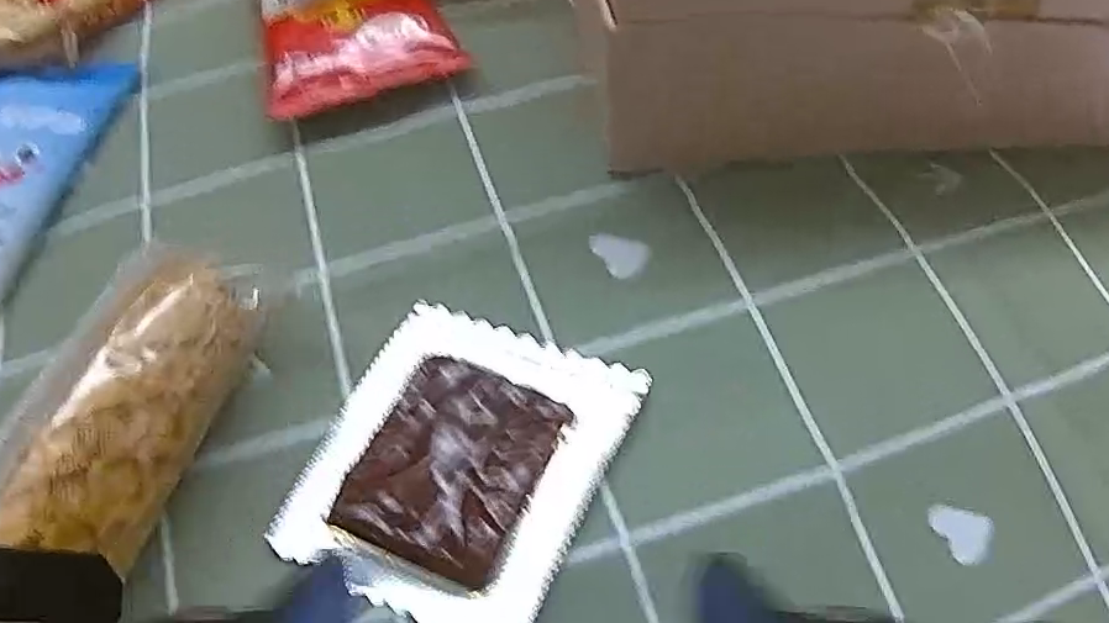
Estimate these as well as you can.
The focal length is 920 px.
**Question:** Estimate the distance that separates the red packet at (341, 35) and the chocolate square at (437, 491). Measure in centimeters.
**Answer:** 16.2 centimeters

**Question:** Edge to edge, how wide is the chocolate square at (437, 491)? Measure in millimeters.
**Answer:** 38 millimeters

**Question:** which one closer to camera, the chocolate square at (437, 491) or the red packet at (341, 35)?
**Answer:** the chocolate square

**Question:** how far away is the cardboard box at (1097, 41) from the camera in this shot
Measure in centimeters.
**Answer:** 21.2 centimeters

